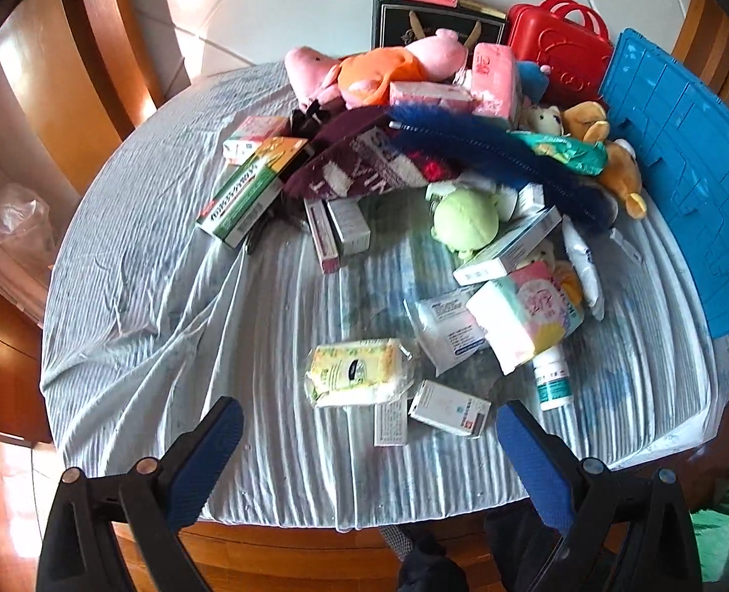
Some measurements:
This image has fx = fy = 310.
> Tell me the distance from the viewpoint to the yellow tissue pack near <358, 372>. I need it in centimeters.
23.9 cm.
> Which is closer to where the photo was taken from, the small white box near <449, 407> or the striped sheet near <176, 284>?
The small white box.
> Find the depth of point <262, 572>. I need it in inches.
26.6 in.
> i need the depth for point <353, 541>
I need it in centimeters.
74.6 cm.
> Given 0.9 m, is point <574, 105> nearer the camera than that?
Yes.
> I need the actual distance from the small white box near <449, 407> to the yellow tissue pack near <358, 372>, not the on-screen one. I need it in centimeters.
7.9 cm.
